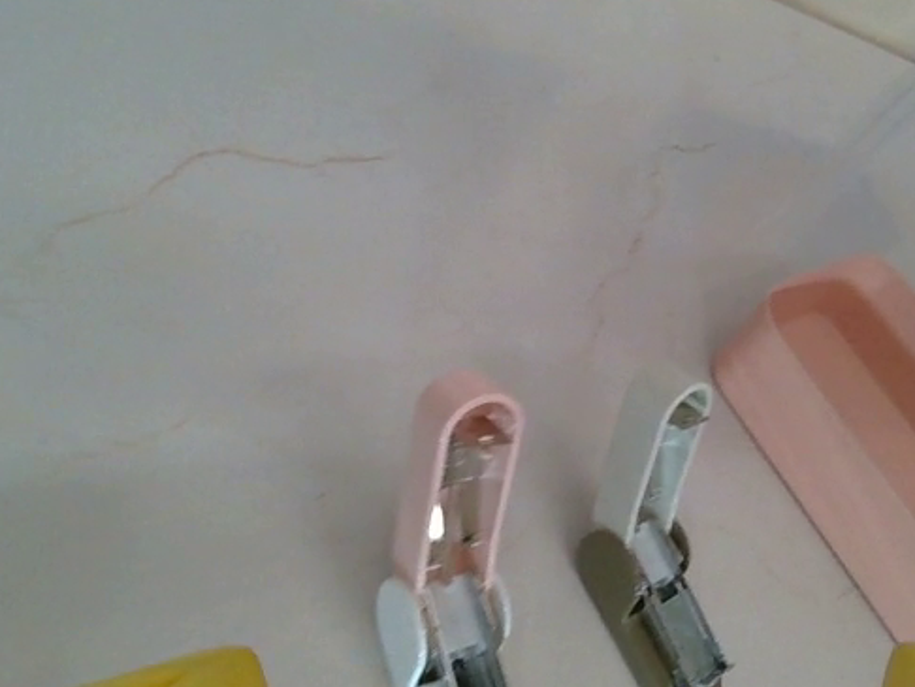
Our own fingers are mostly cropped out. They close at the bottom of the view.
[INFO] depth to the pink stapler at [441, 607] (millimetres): 189
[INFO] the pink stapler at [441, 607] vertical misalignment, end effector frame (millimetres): down by 56
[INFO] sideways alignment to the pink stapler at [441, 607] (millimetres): left by 33
